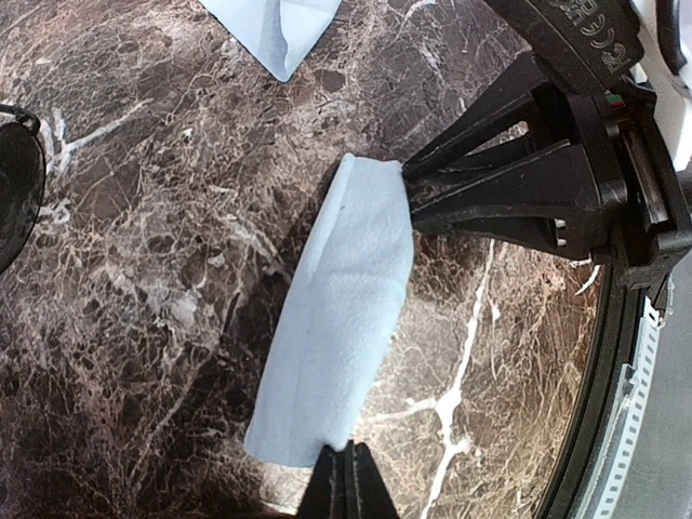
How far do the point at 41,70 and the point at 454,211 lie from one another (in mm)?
207

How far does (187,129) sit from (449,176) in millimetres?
118

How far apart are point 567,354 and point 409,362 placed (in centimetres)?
12.7

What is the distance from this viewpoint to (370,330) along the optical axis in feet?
0.37

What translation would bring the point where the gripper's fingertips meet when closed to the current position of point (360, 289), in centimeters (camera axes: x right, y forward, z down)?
(0.5, 2.9, -4.5)

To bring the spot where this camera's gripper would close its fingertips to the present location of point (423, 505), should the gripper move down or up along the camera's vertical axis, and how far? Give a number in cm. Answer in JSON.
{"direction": "down", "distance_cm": 7.1}

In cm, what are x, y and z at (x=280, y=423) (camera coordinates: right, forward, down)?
(-1.8, 11.0, 5.2)

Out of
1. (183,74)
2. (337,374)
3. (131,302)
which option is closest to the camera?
(337,374)

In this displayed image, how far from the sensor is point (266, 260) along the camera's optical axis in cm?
15.4

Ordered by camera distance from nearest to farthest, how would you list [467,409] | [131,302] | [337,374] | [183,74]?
[337,374] < [131,302] < [183,74] < [467,409]

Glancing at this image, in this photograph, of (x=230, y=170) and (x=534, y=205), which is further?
(x=230, y=170)

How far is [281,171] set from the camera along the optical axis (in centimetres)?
16.3

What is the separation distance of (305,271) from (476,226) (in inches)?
2.96

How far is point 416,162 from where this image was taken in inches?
6.03

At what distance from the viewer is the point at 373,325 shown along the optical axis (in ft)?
0.37

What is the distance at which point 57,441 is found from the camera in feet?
0.36

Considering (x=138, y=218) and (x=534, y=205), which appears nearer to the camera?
(x=534, y=205)

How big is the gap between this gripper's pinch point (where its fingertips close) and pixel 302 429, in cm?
1.6

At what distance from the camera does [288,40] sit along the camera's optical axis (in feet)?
0.51

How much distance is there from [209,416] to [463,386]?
12.4 cm

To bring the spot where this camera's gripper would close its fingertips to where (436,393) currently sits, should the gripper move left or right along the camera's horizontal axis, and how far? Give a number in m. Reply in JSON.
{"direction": "right", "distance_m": 0.047}

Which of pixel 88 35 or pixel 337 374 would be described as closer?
pixel 337 374

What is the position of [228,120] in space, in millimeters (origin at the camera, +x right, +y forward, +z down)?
(-50, 158, -65)

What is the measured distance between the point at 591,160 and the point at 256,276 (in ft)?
0.43

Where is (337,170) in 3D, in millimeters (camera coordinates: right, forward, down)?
(1, 163, -41)

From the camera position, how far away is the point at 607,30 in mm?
48

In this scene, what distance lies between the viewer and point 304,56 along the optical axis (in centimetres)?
17.0
